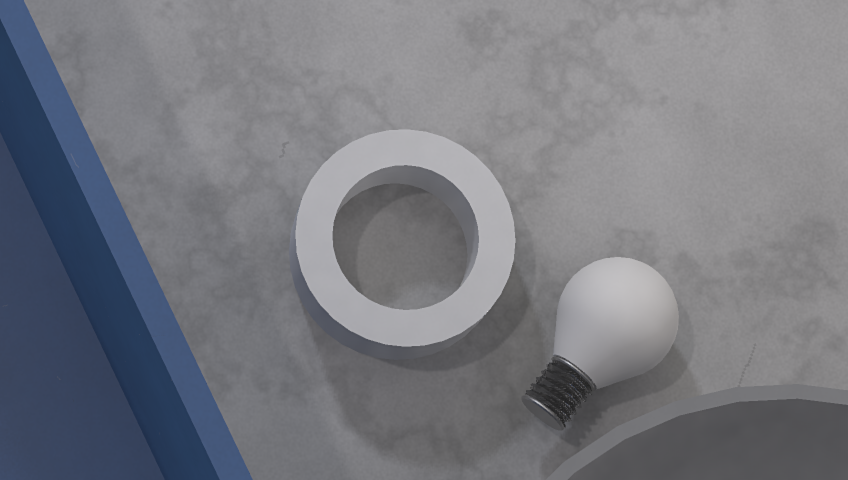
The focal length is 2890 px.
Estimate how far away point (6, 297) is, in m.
0.630
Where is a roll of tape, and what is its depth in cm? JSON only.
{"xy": [428, 173], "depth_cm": 63.4}
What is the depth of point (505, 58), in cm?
65.7
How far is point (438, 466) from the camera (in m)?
0.637
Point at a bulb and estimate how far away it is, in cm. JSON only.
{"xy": [604, 335], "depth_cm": 62.2}
